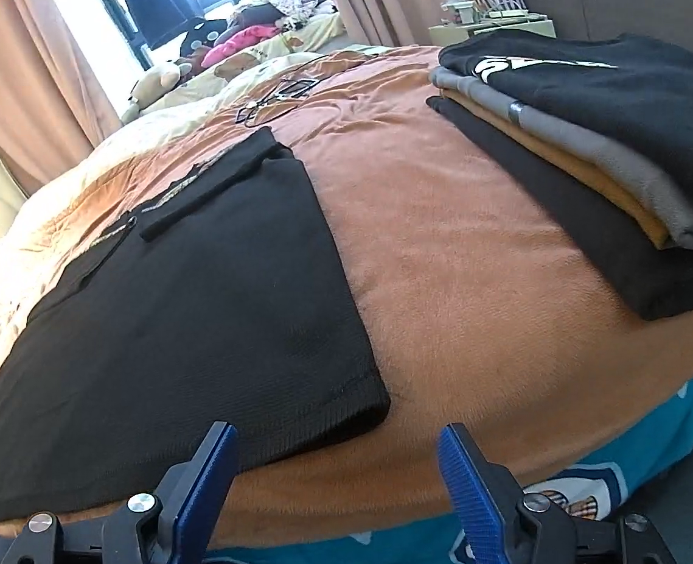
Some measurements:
(1) the spot at (459, 17) vs the spot at (45, 285), which is further away
Use a full sentence.
Solution: Of the spot at (459, 17) and the spot at (45, 285), the one sitting further away is the spot at (459, 17).
(2) farther from camera: the spot at (102, 357) than the spot at (372, 339)? (yes/no)
Solution: Yes
(3) Find the depth of the spot at (403, 194). Use a full sentence.
Solution: The camera sees the spot at (403, 194) at a depth of 290 mm.
(4) Let me know the depth of the spot at (92, 89). Use a full sentence.
Solution: In camera coordinates, the spot at (92, 89) has a depth of 1328 mm.
(5) How far away from the viewer does the spot at (171, 111) sit? Use a full sentence.
Solution: The spot at (171, 111) is at a depth of 1333 mm.
